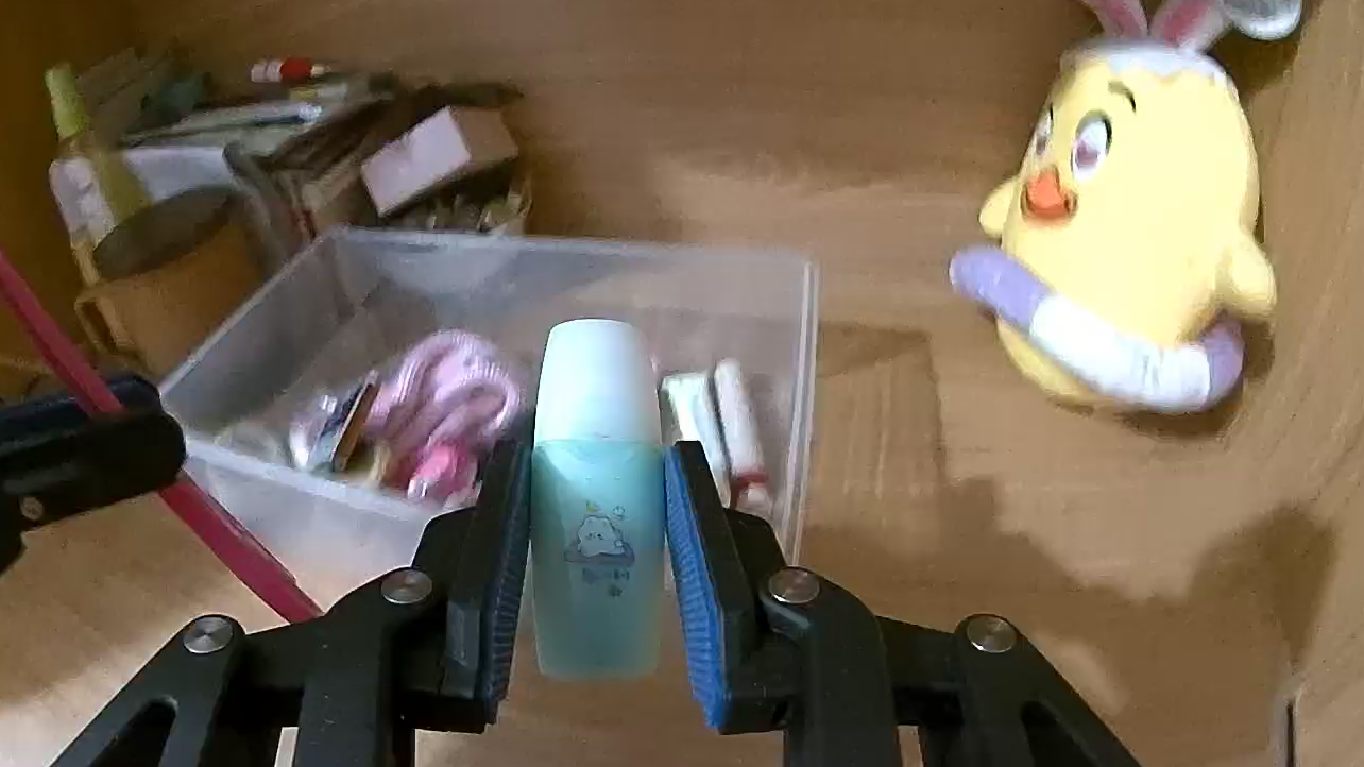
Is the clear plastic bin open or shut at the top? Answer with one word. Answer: Open
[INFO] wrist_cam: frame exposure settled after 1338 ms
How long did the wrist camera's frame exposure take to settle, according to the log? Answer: The frame exposure settled after 1338 ms.
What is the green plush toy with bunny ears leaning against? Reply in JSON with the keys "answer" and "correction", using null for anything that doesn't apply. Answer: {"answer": null, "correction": "The plush toy with bunny ears is yellow, not green."}
check: width of the object at (597, 382) < 0.038 meters? Write 1 for yes and 0 for no. Answer: 1
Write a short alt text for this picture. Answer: A robot gripper holds a small pale teal bottle in front of a clear plastic bin, with a yellow plush toy off to the right.
Please tell me the depth of the object at (597, 382) as seen from the camera. Reply in plain English. Answer: Close to 0.13 meters.
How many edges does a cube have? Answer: Twelve edges
